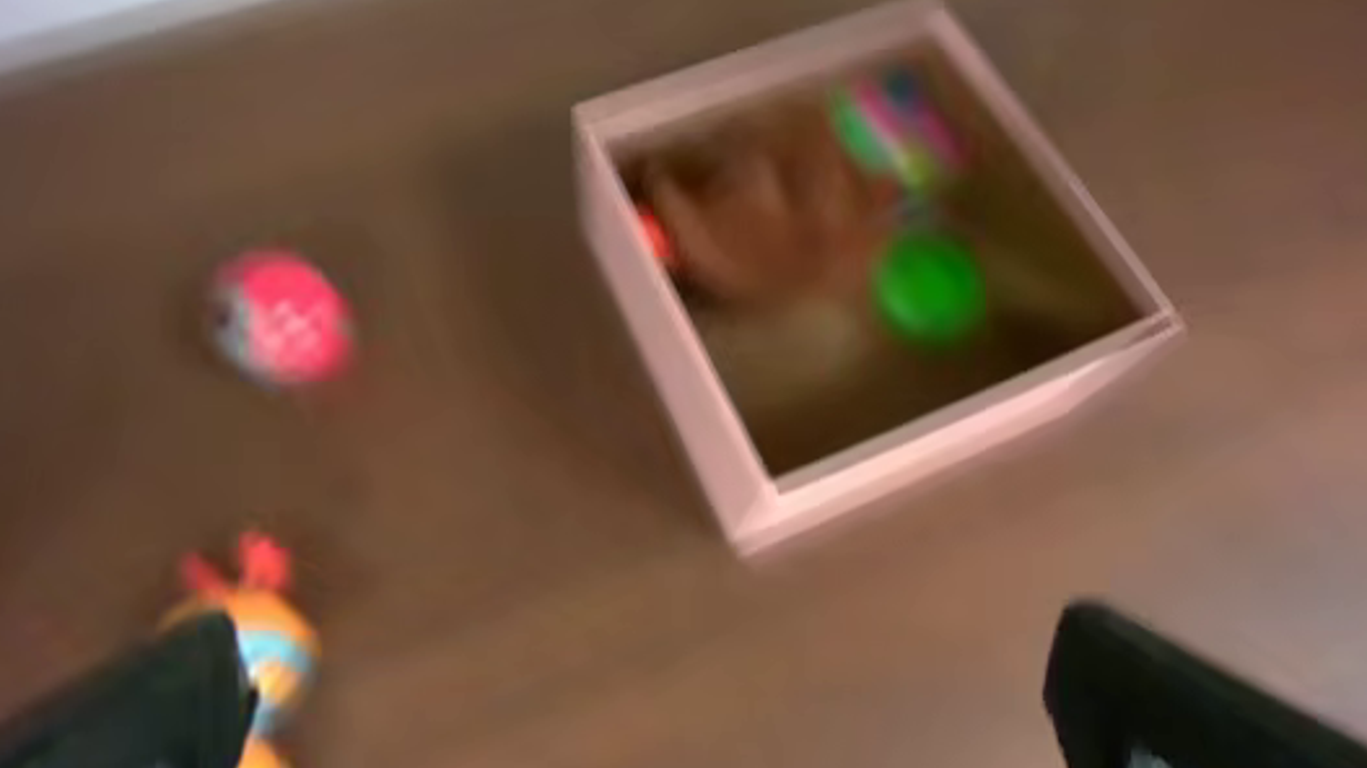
### Would you mind estimating how wide the green ball is, in centimetres? Format: JSON
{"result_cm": 5.4}

### How far is the box at (823, 416) away from the blue-and-orange toy at (276, 634), in centimetres? Format: JSON
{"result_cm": 26.7}

### Compare the depth of the green ball and the blue-and-orange toy at (276, 634); which is closer to the camera? Format: JSON
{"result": "blue-and-orange toy"}

### Where along the depth axis is the box, counting from the camera, in centimetres? Format: JSON
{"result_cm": 42.6}

